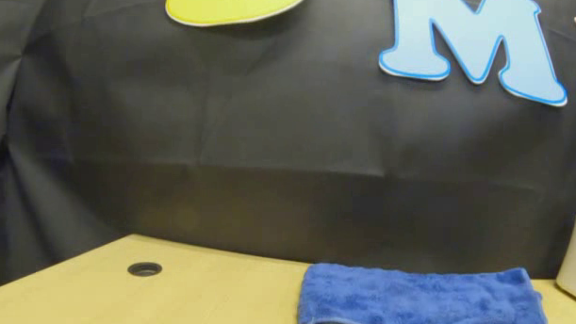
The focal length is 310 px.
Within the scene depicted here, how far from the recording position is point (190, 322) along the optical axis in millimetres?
287

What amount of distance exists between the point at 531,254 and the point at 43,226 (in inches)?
41.78

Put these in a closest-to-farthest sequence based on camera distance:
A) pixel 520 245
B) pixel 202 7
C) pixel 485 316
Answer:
pixel 485 316 < pixel 520 245 < pixel 202 7

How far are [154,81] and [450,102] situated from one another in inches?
21.32

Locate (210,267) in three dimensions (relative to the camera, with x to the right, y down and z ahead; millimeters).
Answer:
(-133, 201, 467)

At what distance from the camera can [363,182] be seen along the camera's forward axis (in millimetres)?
493

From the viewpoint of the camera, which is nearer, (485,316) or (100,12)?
(485,316)

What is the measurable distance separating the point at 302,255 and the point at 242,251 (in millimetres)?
116

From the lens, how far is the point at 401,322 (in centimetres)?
28.1

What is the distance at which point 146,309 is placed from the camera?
30.1cm

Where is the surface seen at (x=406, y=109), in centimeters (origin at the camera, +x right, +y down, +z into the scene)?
(20.2, -10.8, 48.1)

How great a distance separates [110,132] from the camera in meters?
0.534

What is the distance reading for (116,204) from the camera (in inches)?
22.36

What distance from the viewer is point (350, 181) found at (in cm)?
49.7

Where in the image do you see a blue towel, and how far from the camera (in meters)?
[422, 306], 0.311 meters

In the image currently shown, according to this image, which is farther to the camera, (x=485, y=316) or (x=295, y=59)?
(x=295, y=59)

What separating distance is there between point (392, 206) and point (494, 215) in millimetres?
200

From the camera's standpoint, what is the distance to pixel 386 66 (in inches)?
19.21
